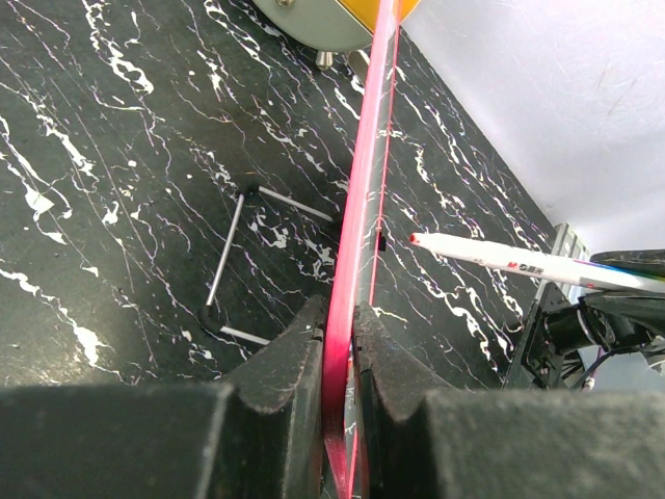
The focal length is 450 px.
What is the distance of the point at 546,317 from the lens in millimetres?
655

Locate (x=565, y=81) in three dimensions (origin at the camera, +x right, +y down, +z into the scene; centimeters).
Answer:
(38.4, -27.6, 72.4)

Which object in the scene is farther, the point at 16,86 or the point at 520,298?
the point at 520,298

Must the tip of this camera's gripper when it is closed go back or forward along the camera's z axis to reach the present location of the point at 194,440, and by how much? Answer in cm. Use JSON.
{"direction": "back", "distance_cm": 11.3}

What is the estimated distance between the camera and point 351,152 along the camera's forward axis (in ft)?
1.84

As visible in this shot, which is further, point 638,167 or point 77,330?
point 638,167

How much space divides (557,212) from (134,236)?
0.77 m

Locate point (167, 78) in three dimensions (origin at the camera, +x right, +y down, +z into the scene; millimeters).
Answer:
(-159, -165, 438)

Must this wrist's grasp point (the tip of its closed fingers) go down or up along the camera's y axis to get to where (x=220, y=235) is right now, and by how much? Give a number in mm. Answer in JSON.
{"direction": "up", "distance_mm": 32}

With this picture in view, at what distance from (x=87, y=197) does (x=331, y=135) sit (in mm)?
293

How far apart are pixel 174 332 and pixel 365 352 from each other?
0.929ft

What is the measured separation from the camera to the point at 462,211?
663mm

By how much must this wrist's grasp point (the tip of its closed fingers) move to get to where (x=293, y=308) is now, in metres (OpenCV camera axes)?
(-0.038, 0.035, 0.269)

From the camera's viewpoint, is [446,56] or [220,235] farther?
[446,56]

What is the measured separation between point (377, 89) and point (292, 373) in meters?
0.11

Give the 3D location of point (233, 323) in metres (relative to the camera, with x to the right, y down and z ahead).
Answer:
(-0.082, 0.062, 0.376)

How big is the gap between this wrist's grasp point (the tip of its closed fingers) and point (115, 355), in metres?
0.23

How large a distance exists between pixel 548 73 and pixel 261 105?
0.51 meters

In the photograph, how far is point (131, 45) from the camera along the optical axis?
1.405ft

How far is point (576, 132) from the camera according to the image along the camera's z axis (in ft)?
2.48

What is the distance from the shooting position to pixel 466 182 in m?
0.70

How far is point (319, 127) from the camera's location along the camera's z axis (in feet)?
1.79

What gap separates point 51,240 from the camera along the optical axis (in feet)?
1.05

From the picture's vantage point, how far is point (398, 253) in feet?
1.76

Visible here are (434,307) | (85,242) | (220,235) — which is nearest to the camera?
(85,242)

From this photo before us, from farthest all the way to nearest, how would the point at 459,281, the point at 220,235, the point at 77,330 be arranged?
the point at 459,281
the point at 220,235
the point at 77,330
